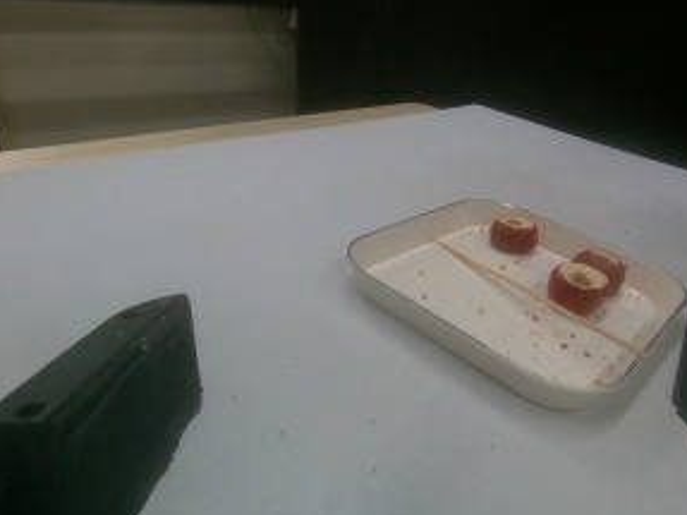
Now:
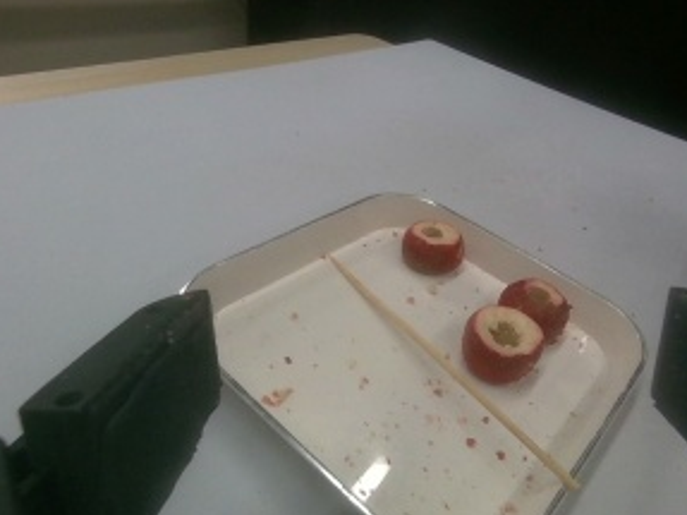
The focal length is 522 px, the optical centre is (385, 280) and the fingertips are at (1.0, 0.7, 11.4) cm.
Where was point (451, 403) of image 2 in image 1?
[545, 325]
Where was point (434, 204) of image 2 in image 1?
[511, 207]
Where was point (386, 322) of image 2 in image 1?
[488, 279]
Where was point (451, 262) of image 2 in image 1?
[530, 243]
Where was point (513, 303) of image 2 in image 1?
[583, 262]
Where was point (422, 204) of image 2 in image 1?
[501, 207]
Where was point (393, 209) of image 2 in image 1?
[479, 211]
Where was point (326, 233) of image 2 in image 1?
[432, 224]
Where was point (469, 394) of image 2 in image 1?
[560, 317]
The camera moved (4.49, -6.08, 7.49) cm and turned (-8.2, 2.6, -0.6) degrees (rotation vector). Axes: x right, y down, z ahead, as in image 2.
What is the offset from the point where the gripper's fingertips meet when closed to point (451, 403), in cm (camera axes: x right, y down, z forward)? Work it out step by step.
Same point in image 1: (545, 325)
Lens distortion: small
Without the rotation = (545, 325) rotated by (8.2, -2.6, 0.6) degrees = (519, 252)
Shift in y = 252 - 403 = -151 px
Pixels from centre = 252 - 280 = -28 px
Depth = (focal length * move down - pixels from centre * move ahead) / shift = (522 * (-6.08) - (-28) * 7.49) / (-151) = (-3173.76 - (-209.72)) / (-151) = -2964.04 / (-151) = 19.6 cm
Right of the camera = (x - centre x) * depth / focal length = (451 - 385) * 19.6 / 522 = 2.5 cm
Down from the camera = (y - centre y) * depth / focal length = (403 - 280) * 19.6 / 522 = 4.6 cm
Offset = (right, down, depth) - fingertips = (2.5, 4.6, 19.6) - (1.0, 0.7, 11.4) = (1.5, 3.9, 8.2) cm
If I closed now, would that point be between the fingertips? no
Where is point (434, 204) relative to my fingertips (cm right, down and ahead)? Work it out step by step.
Same point in image 1: (511, 207)
Lens distortion: small
Without the rotation = (511, 207) rotated by (8.2, -2.6, 0.6) degrees = (491, 131)
Shift in y = 131 - 204 = -73 px
Pixels from centre = 131 - 280 = -149 px
Depth = (focal length * move down - pixels from centre * move ahead) / shift = (522 * (-6.08) - (-149) * 7.49) / (-73) = (-3173.76 - (-1116.01)) / (-73) = -2057.75 / (-73) = 28.2 cm
Right of the camera = (x - centre x) * depth / focal length = (434 - 385) * 28.2 / 522 = 2.6 cm
Down from the camera = (y - centre y) * depth / focal length = (204 - 280) * 28.2 / 522 = -4.1 cm
Offset = (right, down, depth) - fingertips = (2.6, -4.1, 28.2) - (1.0, 0.7, 11.4) = (1.6, -4.8, 16.8) cm
If I closed now, would that point be between the fingertips? no
